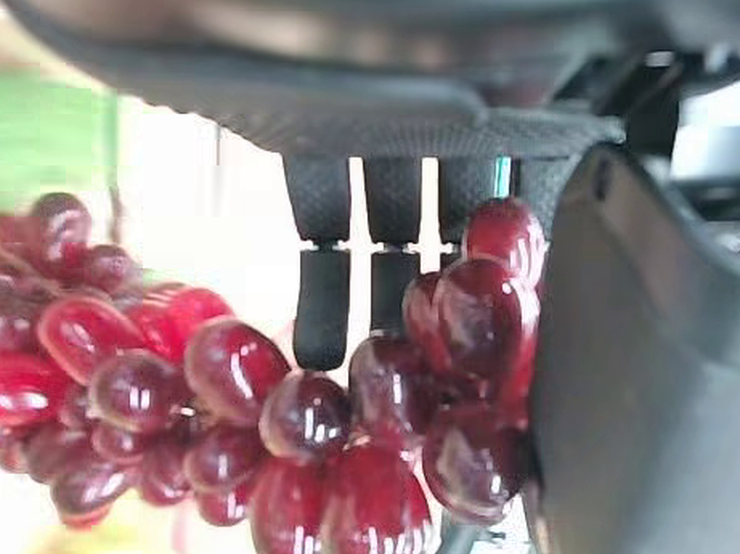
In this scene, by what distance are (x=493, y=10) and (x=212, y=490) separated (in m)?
0.111

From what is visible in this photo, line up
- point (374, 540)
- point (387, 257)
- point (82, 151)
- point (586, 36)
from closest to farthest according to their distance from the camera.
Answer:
point (586, 36) → point (374, 540) → point (387, 257) → point (82, 151)

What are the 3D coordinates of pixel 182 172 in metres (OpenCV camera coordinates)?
(-0.111, -0.062, 0.315)

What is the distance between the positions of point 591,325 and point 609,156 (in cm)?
2.3

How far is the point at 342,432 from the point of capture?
0.342 feet

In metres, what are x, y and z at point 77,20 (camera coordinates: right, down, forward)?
(-0.028, -0.025, 0.053)

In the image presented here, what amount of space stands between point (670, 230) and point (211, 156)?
1.040ft

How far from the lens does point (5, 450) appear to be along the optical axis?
0.494 ft

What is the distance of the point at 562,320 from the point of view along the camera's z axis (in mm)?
72

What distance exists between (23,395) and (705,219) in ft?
0.542

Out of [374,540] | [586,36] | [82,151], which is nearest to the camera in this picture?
[586,36]

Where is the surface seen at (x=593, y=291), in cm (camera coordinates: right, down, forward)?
(3.1, 0.2, 6.5)

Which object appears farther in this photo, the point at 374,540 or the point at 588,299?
the point at 374,540

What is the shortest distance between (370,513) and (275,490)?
22 millimetres

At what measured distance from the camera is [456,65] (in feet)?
0.175

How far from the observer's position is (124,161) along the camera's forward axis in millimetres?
278

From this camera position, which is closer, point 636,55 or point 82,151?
point 636,55

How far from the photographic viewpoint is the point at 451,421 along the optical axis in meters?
0.093

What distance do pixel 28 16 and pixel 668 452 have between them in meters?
0.087

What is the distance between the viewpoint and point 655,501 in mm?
62

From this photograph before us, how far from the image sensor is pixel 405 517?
0.097 metres

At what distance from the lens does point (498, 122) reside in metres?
0.067

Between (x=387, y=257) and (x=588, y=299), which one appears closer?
(x=588, y=299)
